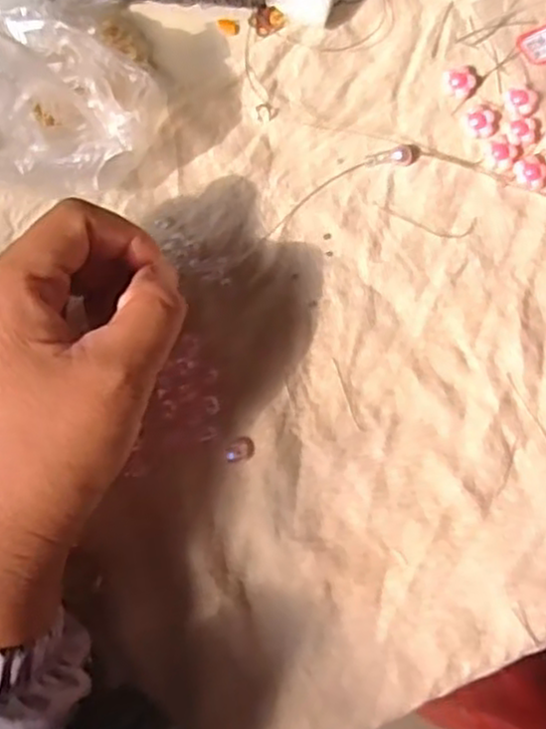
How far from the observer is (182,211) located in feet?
1.10

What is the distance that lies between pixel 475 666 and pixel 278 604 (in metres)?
0.08

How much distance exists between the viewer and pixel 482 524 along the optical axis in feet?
1.04

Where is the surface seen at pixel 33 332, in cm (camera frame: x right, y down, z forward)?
(-7.9, -1.1, 24.9)

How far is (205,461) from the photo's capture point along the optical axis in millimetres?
318

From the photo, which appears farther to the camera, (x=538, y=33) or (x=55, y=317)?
(x=538, y=33)

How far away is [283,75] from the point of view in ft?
1.13

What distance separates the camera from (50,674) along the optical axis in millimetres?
266

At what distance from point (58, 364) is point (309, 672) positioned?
0.520 ft

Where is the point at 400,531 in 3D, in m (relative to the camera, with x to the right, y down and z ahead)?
(0.052, 0.068, 0.319)

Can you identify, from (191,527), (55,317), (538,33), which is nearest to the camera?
(55,317)

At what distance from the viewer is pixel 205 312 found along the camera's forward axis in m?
0.33

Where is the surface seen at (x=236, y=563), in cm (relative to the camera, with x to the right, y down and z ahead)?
(-1.5, 8.0, 31.7)

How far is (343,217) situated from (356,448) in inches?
4.02

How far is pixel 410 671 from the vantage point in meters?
0.31

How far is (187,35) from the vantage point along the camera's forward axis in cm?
35.1

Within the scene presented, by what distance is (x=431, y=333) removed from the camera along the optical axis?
0.33 m

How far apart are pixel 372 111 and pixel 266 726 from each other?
0.27 meters

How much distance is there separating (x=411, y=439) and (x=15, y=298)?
6.74 inches

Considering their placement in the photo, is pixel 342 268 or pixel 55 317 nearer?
pixel 55 317

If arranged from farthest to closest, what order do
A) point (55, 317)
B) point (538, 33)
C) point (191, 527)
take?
point (538, 33) → point (191, 527) → point (55, 317)

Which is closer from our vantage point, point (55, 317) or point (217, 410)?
point (55, 317)

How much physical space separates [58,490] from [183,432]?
80mm
